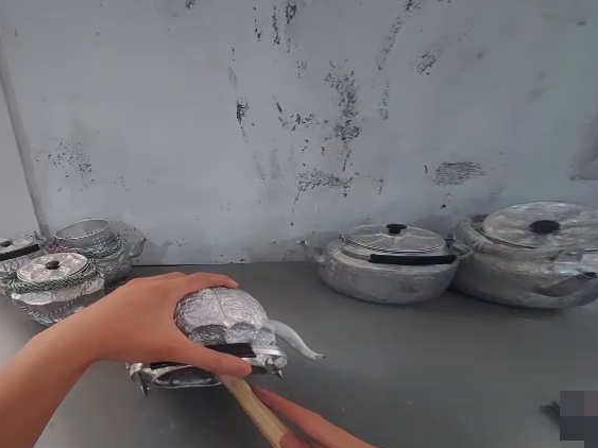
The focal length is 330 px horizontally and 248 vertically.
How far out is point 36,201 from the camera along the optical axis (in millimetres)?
528

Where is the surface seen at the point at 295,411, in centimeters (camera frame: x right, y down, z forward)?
(0.4, 17.9, 25.4)

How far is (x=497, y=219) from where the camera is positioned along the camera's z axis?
622 millimetres

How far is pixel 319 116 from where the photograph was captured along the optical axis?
59.5 cm

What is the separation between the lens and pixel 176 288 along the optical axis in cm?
25.9

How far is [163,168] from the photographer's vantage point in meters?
0.565

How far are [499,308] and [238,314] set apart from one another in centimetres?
38.9

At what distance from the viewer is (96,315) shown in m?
0.203

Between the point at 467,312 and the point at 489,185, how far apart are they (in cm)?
28.5

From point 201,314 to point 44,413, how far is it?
0.153m

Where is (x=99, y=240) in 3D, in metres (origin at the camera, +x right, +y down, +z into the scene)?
(-0.297, 0.027, 0.485)

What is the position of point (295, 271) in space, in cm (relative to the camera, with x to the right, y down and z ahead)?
(-0.1, 12.6, 74.6)

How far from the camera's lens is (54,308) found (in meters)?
0.334

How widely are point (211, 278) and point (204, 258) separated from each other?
1.271 ft

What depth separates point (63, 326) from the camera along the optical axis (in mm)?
183

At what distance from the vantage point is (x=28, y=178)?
0.499 m
